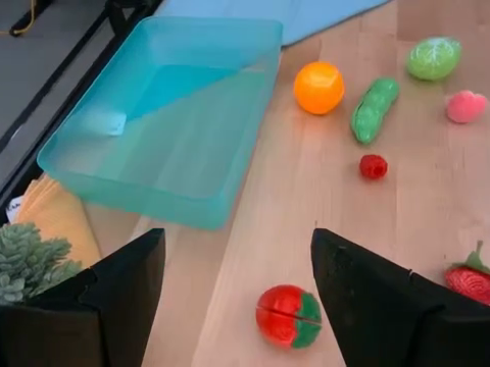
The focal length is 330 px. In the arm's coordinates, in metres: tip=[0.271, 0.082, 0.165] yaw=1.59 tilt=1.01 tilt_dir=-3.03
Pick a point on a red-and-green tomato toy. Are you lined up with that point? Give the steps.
Red-and-green tomato toy: at (288, 315)
Where the gripper would land if it went straight down: (260, 354)
Gap right in the image ≈ 0.021 m
Gap up in the image ≈ 0.017 m
Image right, in the arm's axes = (cos(yaw), sin(yaw)) = (cos(1.59), sin(1.59)) = (-0.019, 1.000)
Image up, in the arm's axes = (-sin(yaw), cos(yaw)) = (-1.000, -0.019)
Move = gap right · image right + gap up · image up = 0.021 · (-0.019, 1.000) + 0.017 · (-1.000, -0.019) = (-0.017, 0.021) m
Target = tip + move = (0.271, 0.082) + (-0.017, 0.021) = (0.254, 0.103) m
Length of the move = √((-0.017)² + 0.021²) = 0.027 m
Lined up (within 0.02 m)? 0.027 ≥ 0.02, so no
